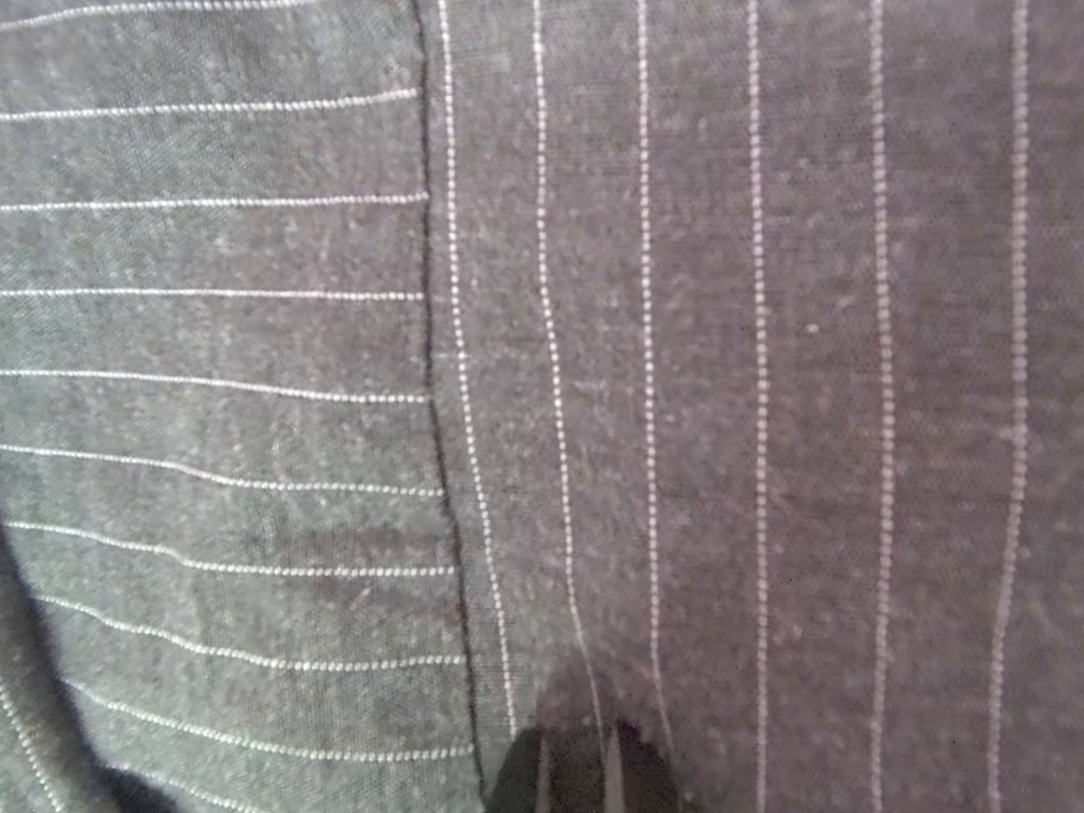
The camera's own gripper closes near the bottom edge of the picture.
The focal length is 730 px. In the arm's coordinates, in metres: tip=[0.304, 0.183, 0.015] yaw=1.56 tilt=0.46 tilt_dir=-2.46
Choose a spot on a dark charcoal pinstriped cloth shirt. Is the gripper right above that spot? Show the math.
Dark charcoal pinstriped cloth shirt: pixel (779, 246)
Where the gripper would land: (585, 740)
Gap right in the image ≈ 0.024 m
Gap up in the image ≈ 0.063 m
Image right, in the arm's axes = (cos(yaw), sin(yaw)) = (cos(1.56), sin(1.56)) = (0.011, 1.000)
Image up, in the arm's axes = (-sin(yaw), cos(yaw)) = (-1.000, 0.011)
Move = gap right × image right + gap up × image up = 0.024 × (0.011, 1.000) + 0.063 × (-1.000, 0.011) = (-0.063, 0.025) m
Goal = tip + move = (0.304, 0.183) + (-0.063, 0.025) = (0.241, 0.208) m
Length of the move = √((-0.063)² + 0.025²) = 0.068 m
Lined up (within 0.02 m)? 0.068 ≥ 0.02, so no
